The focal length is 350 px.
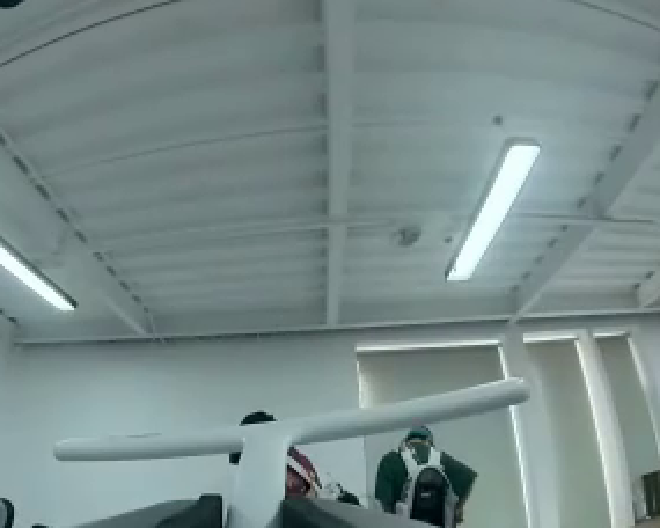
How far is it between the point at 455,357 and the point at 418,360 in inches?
16.21

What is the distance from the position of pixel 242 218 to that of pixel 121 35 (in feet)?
4.478

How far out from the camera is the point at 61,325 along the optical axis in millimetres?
3292

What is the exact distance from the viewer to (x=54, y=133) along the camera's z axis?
1.583 m

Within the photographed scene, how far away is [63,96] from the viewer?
4.714 ft

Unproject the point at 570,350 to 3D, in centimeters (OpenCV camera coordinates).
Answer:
(279.8, 88.2, 369.3)

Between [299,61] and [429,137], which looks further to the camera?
[429,137]

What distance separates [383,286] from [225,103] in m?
2.159

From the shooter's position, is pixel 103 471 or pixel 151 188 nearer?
pixel 151 188

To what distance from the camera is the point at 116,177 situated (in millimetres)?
1932

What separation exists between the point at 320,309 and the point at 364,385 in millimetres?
880

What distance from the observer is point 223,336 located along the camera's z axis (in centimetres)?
347.8

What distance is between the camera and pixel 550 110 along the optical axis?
1.894m

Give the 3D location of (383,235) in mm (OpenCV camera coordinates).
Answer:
(405, -222, 2720)

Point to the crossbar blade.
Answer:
(408, 413)

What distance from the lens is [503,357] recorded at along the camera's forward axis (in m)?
3.616

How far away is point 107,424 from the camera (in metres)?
2.819

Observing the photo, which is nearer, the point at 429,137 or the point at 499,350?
the point at 429,137
